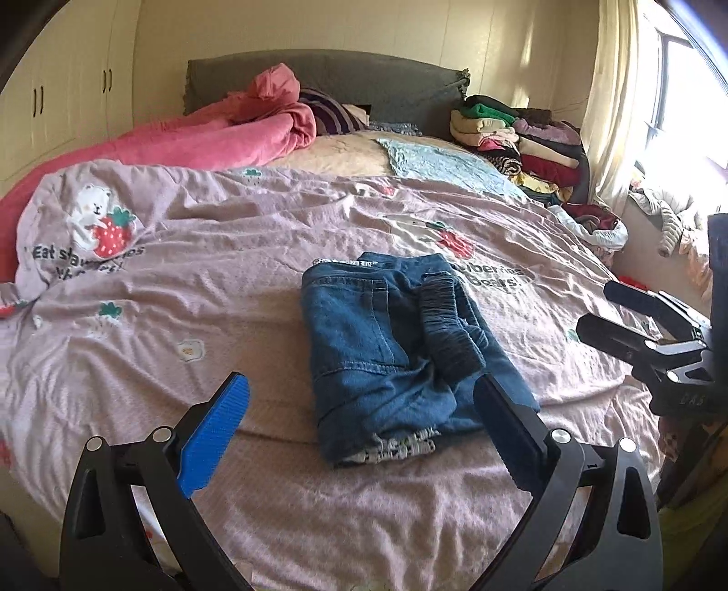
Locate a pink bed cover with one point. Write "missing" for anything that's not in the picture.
<227, 282>
